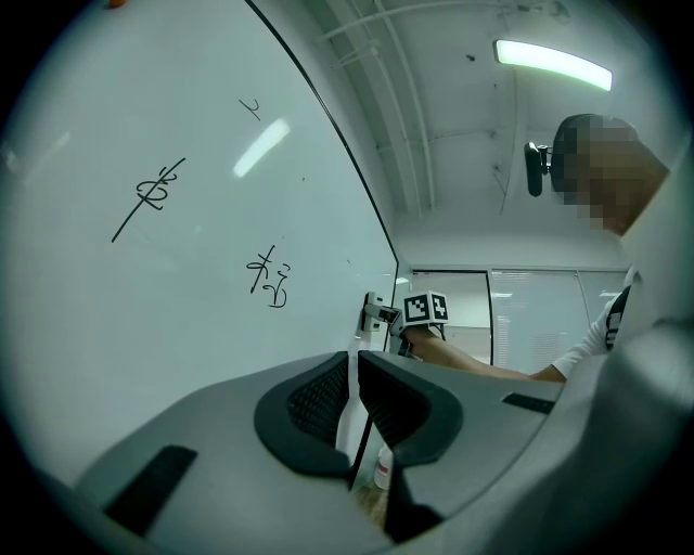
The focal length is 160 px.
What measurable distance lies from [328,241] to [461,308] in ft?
6.68

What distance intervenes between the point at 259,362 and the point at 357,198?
0.42 metres

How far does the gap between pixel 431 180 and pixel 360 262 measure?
7.210 ft

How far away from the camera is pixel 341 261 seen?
35.1 centimetres

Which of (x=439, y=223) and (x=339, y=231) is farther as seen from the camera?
(x=439, y=223)

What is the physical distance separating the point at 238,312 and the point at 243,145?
0.680ft

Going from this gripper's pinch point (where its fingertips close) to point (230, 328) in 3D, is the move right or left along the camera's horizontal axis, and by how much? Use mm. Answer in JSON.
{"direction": "left", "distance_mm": 139}

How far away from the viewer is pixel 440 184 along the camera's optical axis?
2044 millimetres

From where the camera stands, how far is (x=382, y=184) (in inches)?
78.63

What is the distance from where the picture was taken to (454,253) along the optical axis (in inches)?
75.34

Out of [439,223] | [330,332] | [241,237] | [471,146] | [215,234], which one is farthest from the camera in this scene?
[439,223]

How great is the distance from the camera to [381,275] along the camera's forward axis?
0.57 m

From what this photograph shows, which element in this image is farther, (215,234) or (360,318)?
(360,318)

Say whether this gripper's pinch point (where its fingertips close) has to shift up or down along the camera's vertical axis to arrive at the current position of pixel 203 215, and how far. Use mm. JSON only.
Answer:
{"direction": "up", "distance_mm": 114}

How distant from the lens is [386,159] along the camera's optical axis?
75.34 inches

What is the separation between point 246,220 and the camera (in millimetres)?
172

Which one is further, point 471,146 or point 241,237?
point 471,146

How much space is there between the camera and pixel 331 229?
0.32 m

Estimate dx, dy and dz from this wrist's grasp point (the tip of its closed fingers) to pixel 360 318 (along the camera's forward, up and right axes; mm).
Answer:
(321, -62, 24)

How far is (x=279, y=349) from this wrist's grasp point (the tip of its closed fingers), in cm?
15.4

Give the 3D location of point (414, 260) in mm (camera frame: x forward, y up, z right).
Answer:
(2108, 196, 890)

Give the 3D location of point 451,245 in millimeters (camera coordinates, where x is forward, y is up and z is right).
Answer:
(1972, 400, 1384)

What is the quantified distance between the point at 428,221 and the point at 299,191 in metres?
2.49

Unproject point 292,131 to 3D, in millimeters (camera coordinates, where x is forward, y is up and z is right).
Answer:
(218, 245, -96)

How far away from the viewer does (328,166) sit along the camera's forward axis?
1.002 feet

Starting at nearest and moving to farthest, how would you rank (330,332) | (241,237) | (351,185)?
(241,237) → (330,332) → (351,185)
